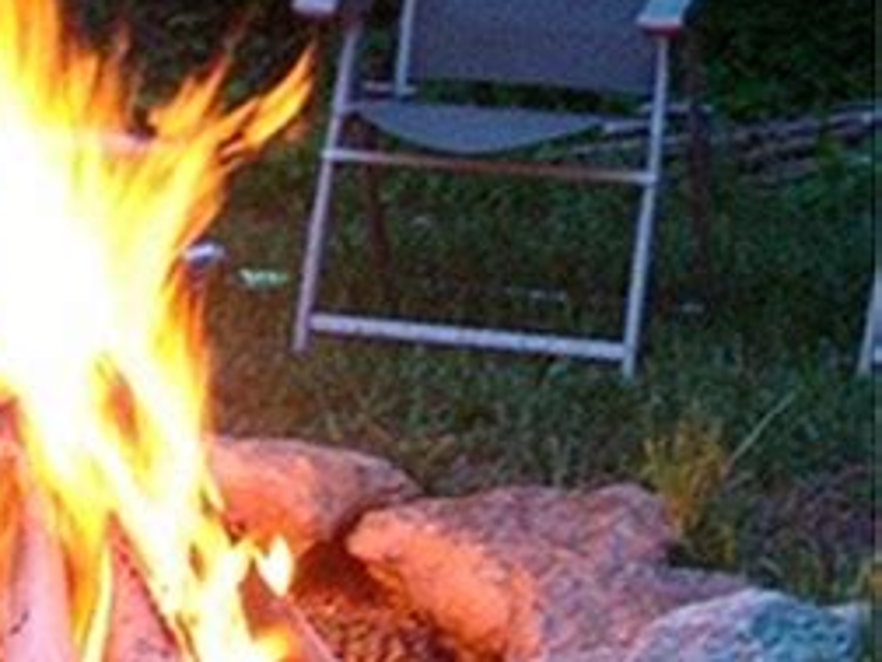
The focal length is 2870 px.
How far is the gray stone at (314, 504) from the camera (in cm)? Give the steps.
Edge pixels: (212, 460), (417, 491)
Actual size ≈ 24.1 cm
Size in the image = sqrt((417 - 212)^2 + (491 - 460)^2) = 207 px
Distance = focal length * actual size / size in the image = 2870 * 24.1 / 207 = 334.1 cm
